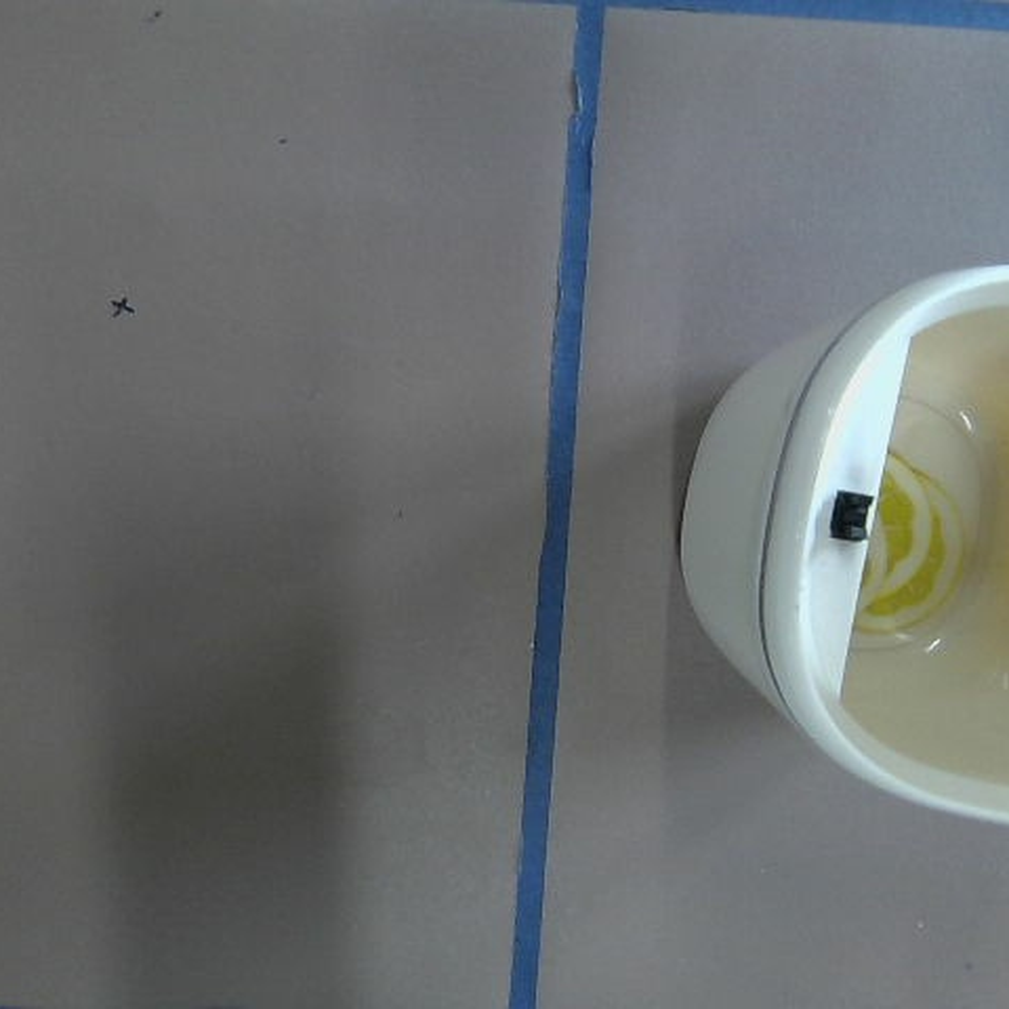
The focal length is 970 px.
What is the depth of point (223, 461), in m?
0.366
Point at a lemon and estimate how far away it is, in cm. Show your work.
Position in the image: (913, 562)
Edges: (899, 629), (931, 477)
Apparent span = √((931 - 899)² + (629 - 477)²) = 155 px
True span ≈ 5.8 cm
Depth = focal length · true span / apparent span = 970 · 5.8 / 155 = 36.3 cm
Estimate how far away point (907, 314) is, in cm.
22.7
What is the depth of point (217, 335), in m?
0.364
